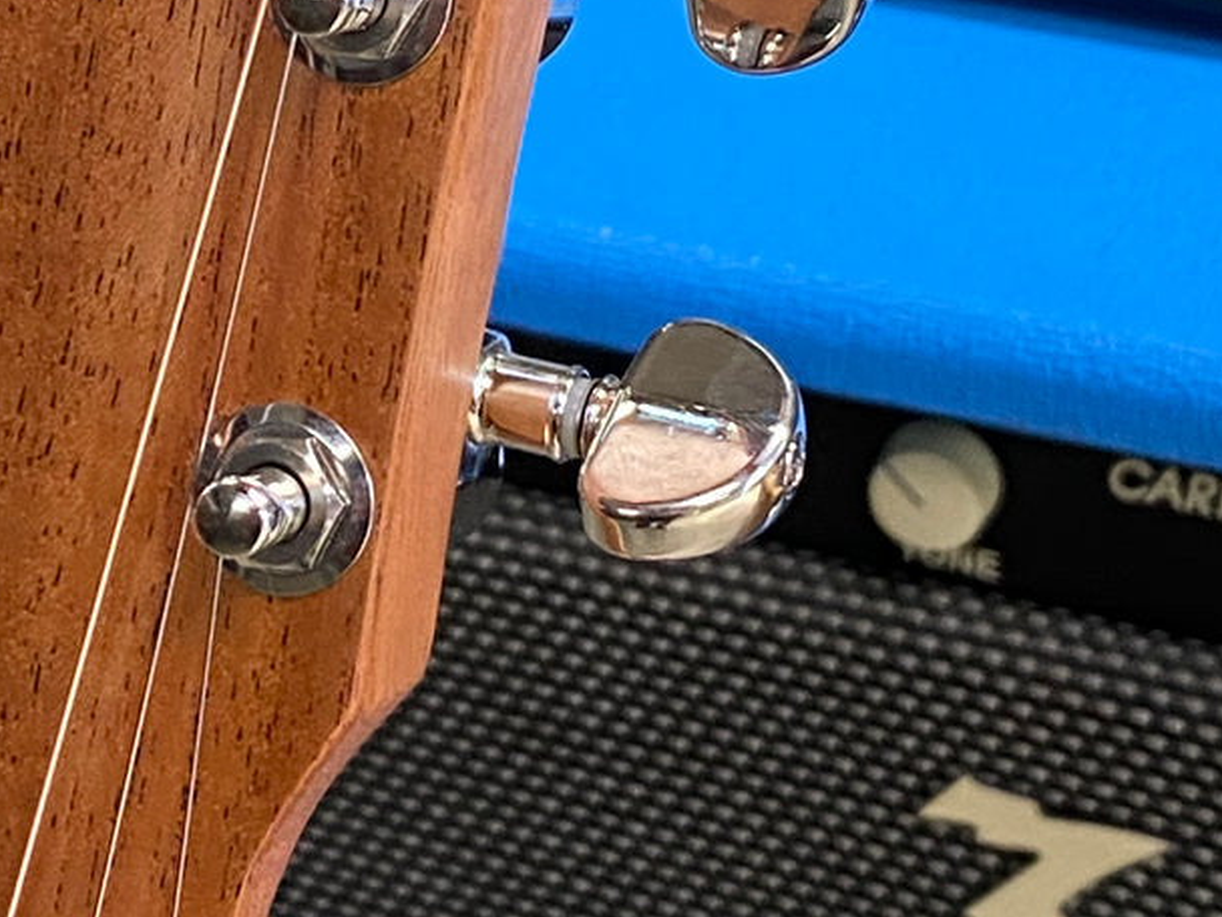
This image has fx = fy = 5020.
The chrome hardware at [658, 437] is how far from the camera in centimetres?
42.6

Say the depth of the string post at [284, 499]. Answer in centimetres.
43.2

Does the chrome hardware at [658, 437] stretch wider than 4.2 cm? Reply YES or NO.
NO

